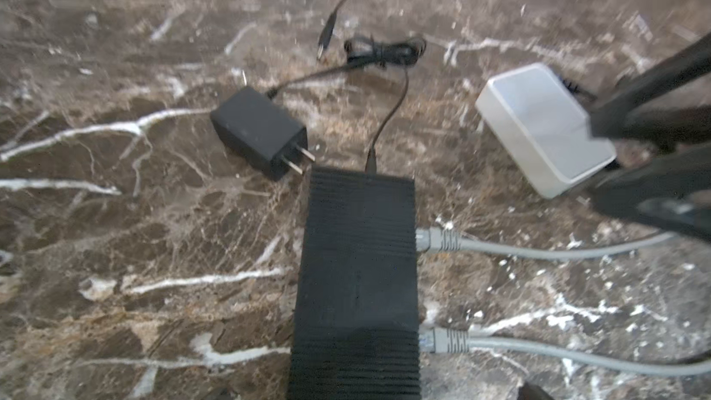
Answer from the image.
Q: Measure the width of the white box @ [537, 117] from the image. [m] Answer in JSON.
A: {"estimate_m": 0.104}
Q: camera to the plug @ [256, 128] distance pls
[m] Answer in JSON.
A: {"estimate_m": 0.179}
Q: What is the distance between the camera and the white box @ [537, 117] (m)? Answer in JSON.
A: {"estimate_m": 0.233}
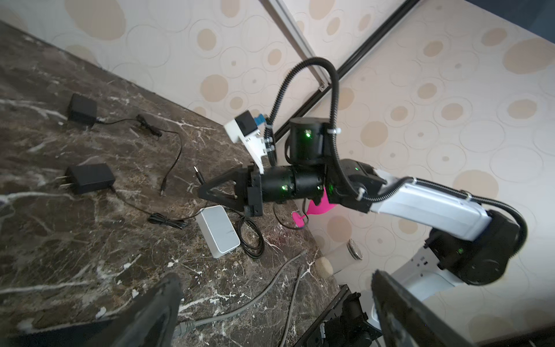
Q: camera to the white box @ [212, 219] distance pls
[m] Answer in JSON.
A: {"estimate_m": 0.436}
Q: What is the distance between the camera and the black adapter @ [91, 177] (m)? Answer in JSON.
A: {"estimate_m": 0.303}
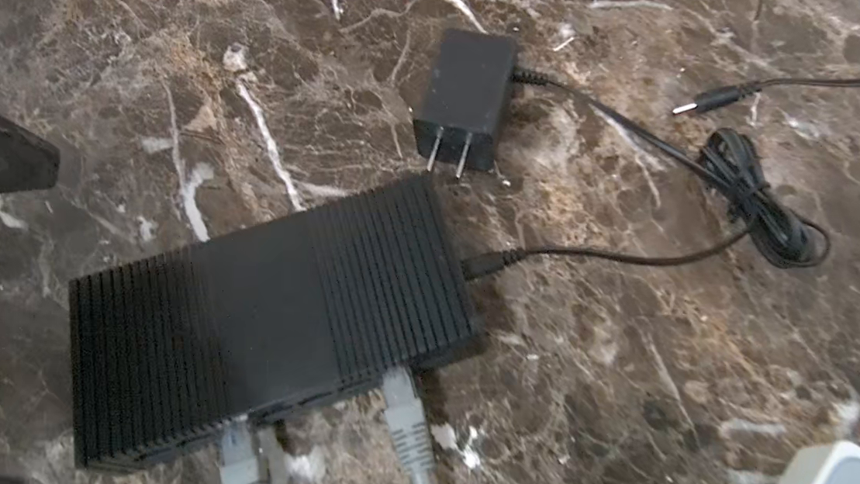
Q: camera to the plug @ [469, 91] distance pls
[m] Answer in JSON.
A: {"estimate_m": 0.218}
